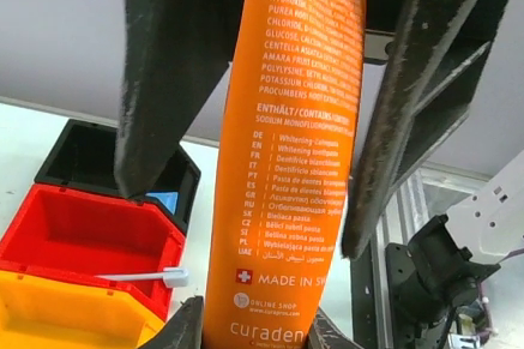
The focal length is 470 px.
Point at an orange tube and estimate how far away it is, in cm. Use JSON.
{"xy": [295, 77], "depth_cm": 10.1}
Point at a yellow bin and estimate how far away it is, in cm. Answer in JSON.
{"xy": [40, 335], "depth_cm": 49.5}
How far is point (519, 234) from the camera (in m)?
0.462
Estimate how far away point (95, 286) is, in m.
0.459
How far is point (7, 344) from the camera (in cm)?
48.2
